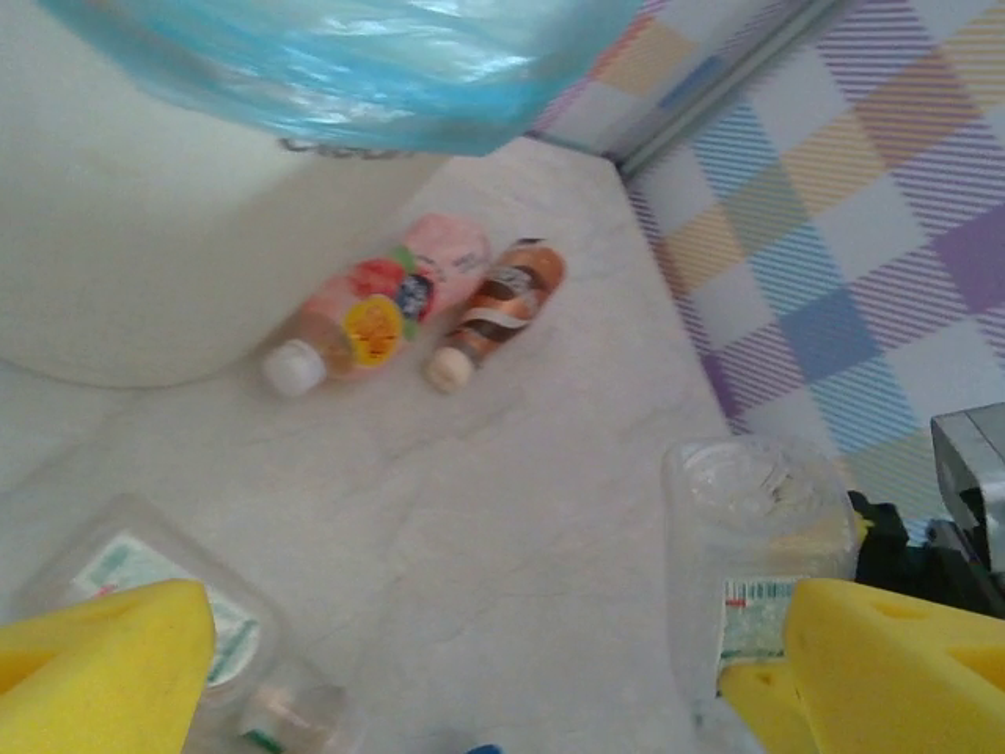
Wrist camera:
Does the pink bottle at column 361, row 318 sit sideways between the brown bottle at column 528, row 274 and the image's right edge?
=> no
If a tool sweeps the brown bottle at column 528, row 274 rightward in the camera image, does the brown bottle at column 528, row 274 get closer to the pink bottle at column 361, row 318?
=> no
